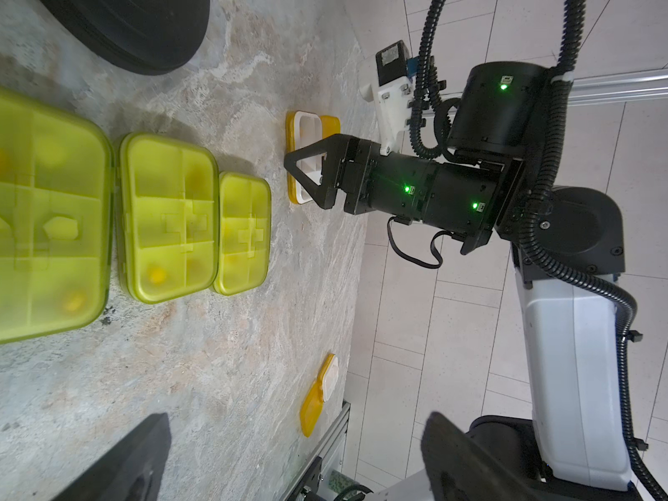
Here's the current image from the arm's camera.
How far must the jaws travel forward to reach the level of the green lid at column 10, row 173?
Around 5.2 centimetres to go.

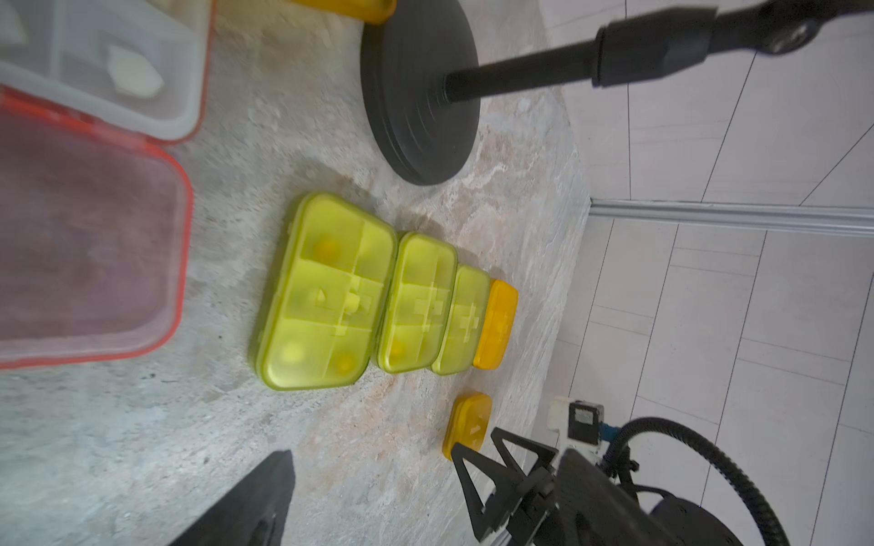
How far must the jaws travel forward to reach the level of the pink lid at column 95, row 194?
Around 4.0 centimetres to go.

